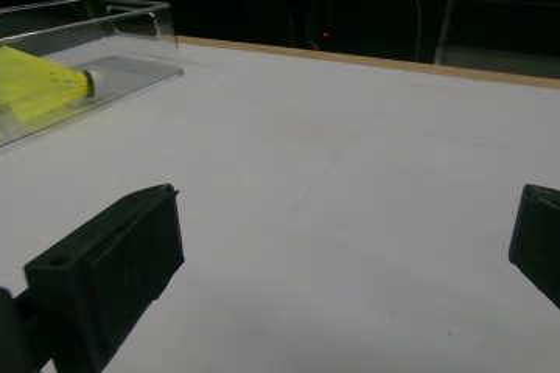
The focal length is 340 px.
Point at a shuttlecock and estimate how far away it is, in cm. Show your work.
Location: (35, 84)
Edge pixels: (30, 119), (47, 61)
Span in the image = √((47 - 30)² + (119 - 61)²) = 60 px
Physical span ≈ 5.1 cm
Distance from the camera = focal length · physical span / span in the image = 340 · 5.1 / 60 = 28.9 cm
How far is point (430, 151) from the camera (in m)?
0.264
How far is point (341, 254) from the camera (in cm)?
18.4
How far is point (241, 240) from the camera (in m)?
0.193
